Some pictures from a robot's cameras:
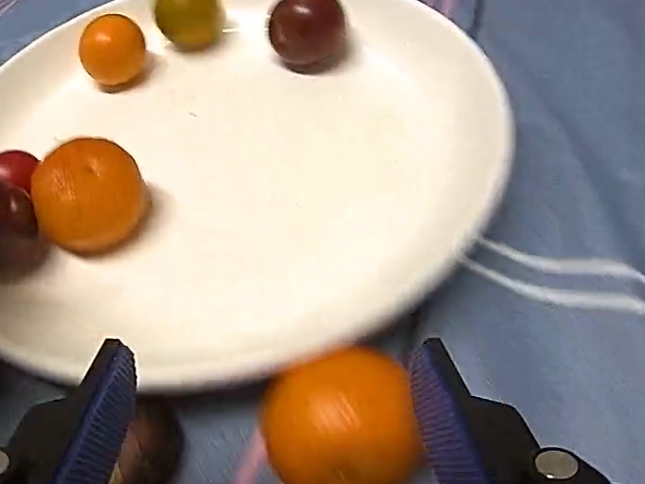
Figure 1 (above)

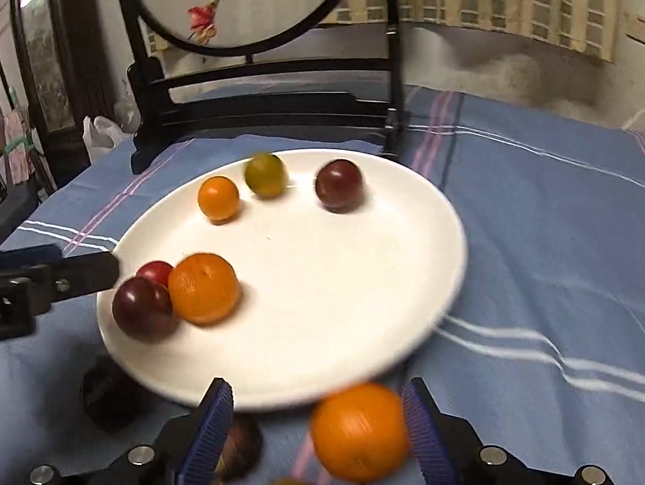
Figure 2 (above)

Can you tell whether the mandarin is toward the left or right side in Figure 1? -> Left
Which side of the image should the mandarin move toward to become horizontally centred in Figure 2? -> Right
